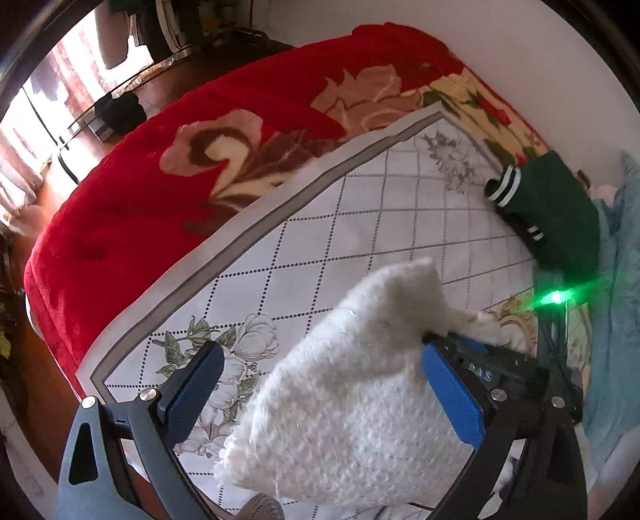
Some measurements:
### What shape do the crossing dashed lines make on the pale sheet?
They form a grid of diamond-like squares.

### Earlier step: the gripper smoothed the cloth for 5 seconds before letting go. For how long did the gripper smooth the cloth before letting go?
It smoothed the cloth for 5 seconds.

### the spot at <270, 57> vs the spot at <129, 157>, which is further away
spot at <270, 57>

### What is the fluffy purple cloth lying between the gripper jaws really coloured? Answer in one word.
White

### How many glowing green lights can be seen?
Just one

